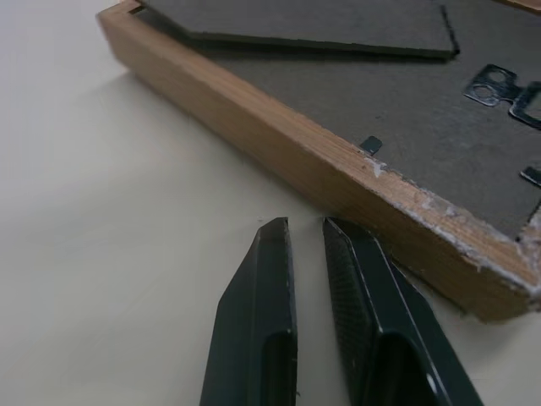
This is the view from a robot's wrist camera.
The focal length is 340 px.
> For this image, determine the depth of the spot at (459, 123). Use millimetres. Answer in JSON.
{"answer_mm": 100}
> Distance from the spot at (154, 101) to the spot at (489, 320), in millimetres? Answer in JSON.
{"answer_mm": 135}
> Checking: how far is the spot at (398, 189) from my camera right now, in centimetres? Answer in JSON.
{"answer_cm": 7.8}
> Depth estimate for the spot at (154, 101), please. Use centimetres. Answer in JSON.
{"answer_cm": 13.5}
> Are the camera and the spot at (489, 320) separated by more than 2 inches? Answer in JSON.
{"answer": true}
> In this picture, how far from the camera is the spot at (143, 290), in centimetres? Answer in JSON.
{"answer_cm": 9.5}
